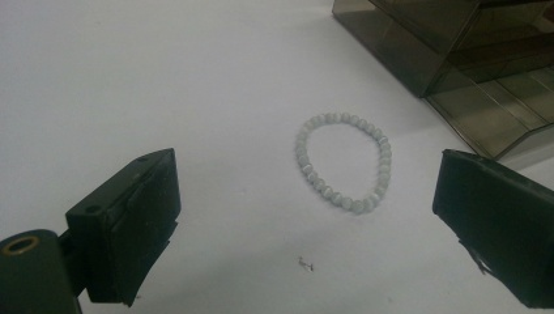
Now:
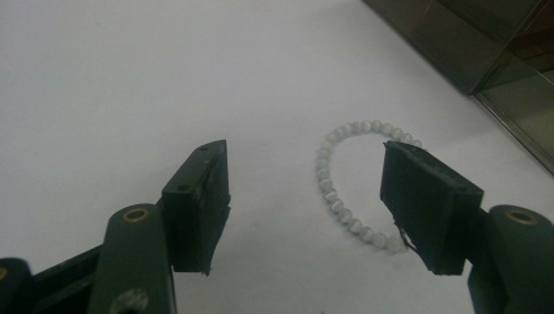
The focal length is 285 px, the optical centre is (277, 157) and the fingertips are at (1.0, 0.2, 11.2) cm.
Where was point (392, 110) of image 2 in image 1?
[358, 107]
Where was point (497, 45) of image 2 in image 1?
[439, 56]
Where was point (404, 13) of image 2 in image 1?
[369, 30]
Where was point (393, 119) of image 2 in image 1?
[359, 113]
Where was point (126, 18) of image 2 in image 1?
[124, 21]
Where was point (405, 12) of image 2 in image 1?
[370, 29]
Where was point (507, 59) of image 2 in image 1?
[448, 69]
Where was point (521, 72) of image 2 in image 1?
[461, 82]
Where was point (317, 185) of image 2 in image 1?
[295, 161]
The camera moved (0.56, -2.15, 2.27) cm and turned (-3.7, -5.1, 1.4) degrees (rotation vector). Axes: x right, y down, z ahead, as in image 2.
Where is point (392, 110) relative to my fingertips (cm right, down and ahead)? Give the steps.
Match in image 1: (358, 107)
Lens distortion: small
Without the rotation = (358, 107) rotated by (3.7, 5.1, -1.4) degrees = (386, 84)
Parallax in y = 84 - 110 = -26 px
Pixels from centre = 84 - 157 = -73 px
Depth = (focal length * move down - pixels from centre * move ahead) / parallax = (285 * (-2.15) - (-73) * 2.27) / (-26) = (-612.75 - (-165.71)) / (-26) = -447.04 / (-26) = 17.2 cm
Right of the camera = (x - centre x) * depth / focal length = (392 - 277) * 17.2 / 285 = 6.9 cm
Down from the camera = (y - centre y) * depth / focal length = (110 - 157) * 17.2 / 285 = -2.8 cm
From the fingertips = (right, down, depth) - fingertips = (6.9, -2.8, 17.2) - (1.0, 0.2, 11.2) = (5.9, -3.0, 6.0) cm
Would closing now pinch that exact spot? no
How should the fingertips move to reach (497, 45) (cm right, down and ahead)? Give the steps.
Match in image 1: (439, 56)
Lens distortion: small
Without the rotation = (439, 56) rotated by (3.7, 5.1, -1.4) degrees = (476, 23)
Parallax in y = 23 - 45 = -22 px
Pixels from centre = 23 - 157 = -134 px
Depth = (focal length * move down - pixels from centre * move ahead) / parallax = (285 * (-2.15) - (-134) * 2.27) / (-22) = (-612.75 - (-304.18)) / (-22) = -308.57 / (-22) = 14.0 cm
Right of the camera = (x - centre x) * depth / focal length = (497 - 277) * 14.0 / 285 = 10.8 cm
Down from the camera = (y - centre y) * depth / focal length = (45 - 157) * 14.0 / 285 = -5.5 cm
From the fingertips = (right, down, depth) - fingertips = (10.8, -5.5, 14.0) - (1.0, 0.2, 11.2) = (9.8, -5.7, 2.8) cm
Would closing now pinch that exact spot? no
